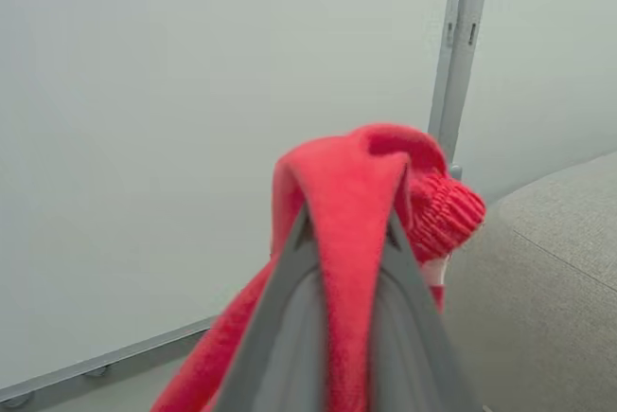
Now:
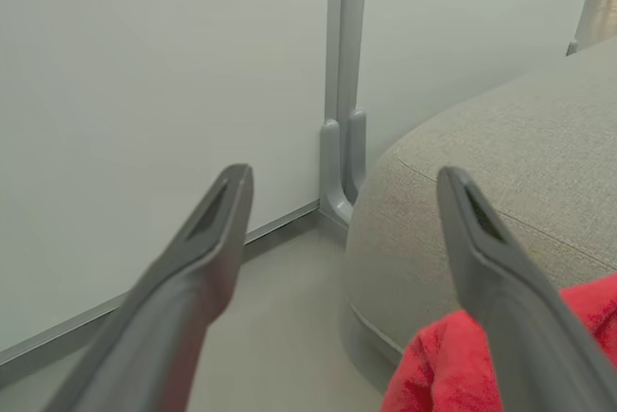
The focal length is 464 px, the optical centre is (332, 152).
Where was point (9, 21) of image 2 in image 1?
[177, 68]
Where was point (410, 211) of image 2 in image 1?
[510, 272]
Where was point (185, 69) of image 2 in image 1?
[307, 117]
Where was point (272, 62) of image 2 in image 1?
[381, 114]
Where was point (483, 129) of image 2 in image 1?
[588, 199]
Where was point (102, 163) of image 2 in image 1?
[228, 193]
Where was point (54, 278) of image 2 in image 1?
[172, 290]
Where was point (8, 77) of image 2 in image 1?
[169, 113]
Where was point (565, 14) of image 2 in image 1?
out of view
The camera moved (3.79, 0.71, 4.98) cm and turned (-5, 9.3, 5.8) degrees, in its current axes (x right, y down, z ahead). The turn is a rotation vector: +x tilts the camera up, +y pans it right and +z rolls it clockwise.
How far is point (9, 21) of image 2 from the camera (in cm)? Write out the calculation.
Same point in image 1: (177, 68)
Lens distortion: too large to triangulate
Depth ≈ 42.8 cm
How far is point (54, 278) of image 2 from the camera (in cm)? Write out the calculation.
Same point in image 1: (172, 290)
Lens distortion: too large to triangulate
Depth ≈ 56.2 cm
